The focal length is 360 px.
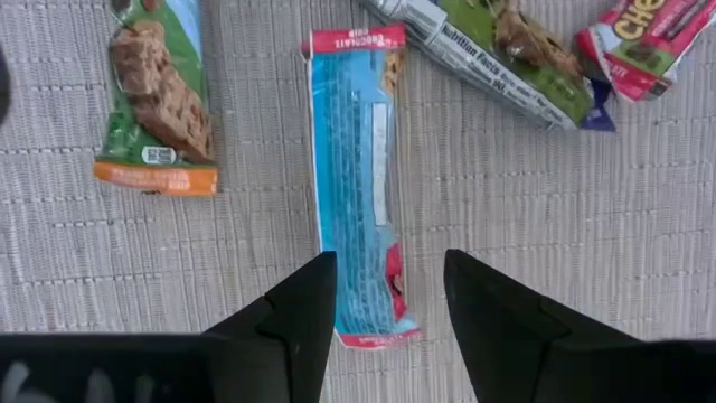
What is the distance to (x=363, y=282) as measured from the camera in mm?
140

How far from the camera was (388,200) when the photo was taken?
0.138 m

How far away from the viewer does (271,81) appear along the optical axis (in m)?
0.145

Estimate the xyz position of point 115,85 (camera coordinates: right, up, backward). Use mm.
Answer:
(-86, 42, -127)

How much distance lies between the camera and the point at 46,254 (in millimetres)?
139

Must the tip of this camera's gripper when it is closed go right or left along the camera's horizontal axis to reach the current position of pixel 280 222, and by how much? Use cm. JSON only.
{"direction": "left", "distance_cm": 4.4}

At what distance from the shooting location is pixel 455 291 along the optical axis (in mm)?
94

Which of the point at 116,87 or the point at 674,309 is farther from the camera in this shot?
the point at 674,309

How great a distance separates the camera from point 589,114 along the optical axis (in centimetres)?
14.2

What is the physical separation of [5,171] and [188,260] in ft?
0.241

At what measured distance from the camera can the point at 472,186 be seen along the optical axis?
145 mm

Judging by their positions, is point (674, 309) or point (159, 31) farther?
point (674, 309)

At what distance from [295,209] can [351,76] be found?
2.28 inches

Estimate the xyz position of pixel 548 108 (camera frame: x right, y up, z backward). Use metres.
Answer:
(0.072, 0.037, -0.138)

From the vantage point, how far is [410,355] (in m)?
0.153

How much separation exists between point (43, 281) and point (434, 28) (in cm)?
17.7

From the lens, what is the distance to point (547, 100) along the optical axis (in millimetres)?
136

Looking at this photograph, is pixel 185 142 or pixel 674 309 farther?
pixel 674 309

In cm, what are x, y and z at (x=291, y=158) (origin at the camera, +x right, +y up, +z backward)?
(-2.8, 1.9, -14.9)

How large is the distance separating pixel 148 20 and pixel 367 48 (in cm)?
7.8

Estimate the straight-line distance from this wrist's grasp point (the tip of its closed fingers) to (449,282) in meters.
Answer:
0.018

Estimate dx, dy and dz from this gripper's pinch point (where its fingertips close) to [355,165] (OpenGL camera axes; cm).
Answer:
(-1.2, 3.4, -2.4)

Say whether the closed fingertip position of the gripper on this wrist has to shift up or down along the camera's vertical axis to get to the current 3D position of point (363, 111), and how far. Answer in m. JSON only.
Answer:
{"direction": "up", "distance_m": 0.053}

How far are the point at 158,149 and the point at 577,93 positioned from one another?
158mm

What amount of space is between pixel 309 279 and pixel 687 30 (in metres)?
0.169
